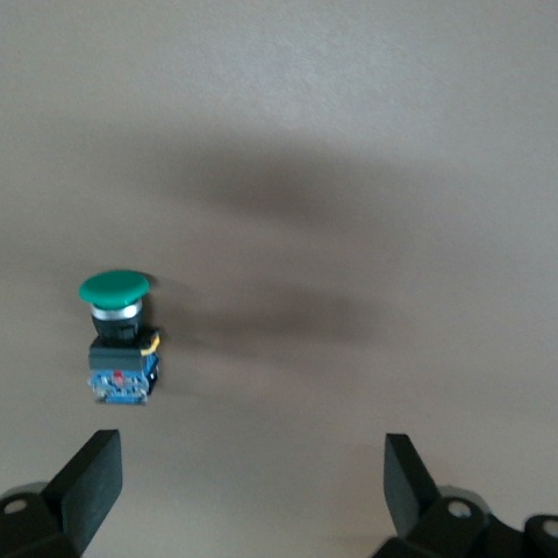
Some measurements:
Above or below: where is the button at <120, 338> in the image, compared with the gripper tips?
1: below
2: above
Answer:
2
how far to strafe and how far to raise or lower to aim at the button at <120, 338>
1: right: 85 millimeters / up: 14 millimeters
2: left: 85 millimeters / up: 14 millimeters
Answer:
2
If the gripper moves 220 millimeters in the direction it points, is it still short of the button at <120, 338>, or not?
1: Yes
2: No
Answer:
2
